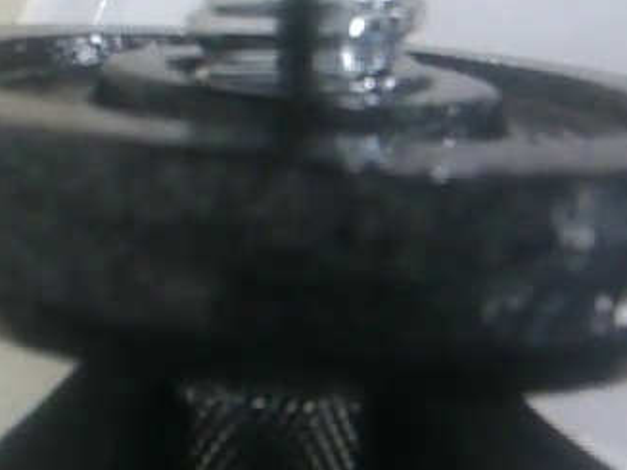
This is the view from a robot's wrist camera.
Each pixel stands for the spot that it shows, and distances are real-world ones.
1. Any idea how far point x=277, y=2 is from point x=334, y=440?
44 mm
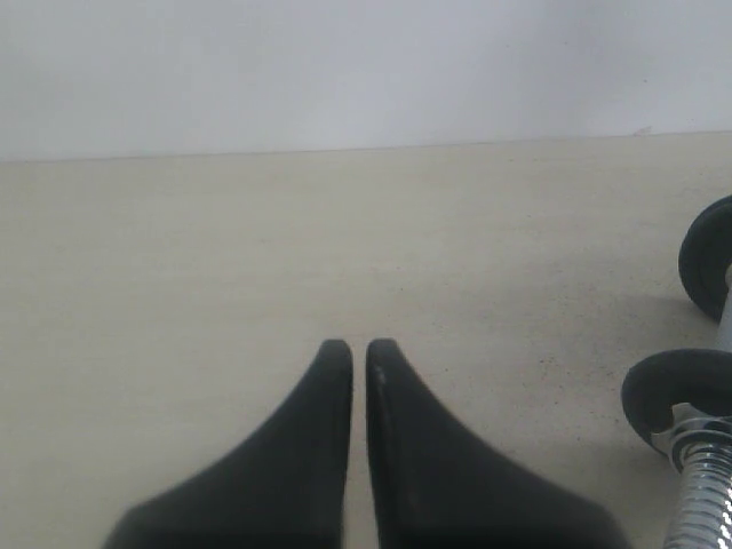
2. Any idea how far point x=245, y=253 is from point x=396, y=280?
133 mm
